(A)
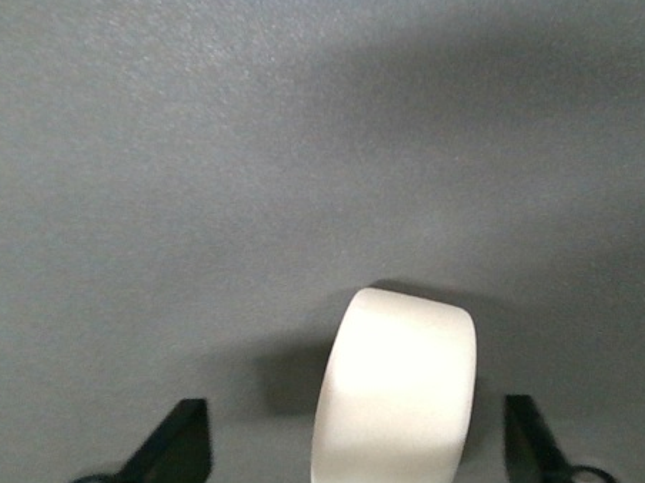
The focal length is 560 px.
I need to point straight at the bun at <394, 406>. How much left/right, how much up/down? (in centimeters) right: 1.1 / up: 2.5
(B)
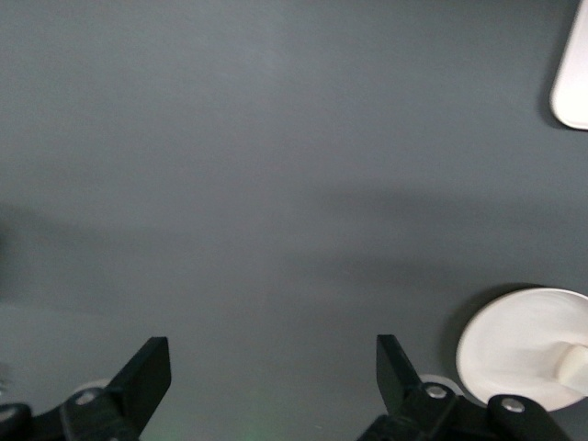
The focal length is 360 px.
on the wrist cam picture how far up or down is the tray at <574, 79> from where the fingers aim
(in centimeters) up: 19.9
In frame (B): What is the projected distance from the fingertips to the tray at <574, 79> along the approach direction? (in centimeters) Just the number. 23.6
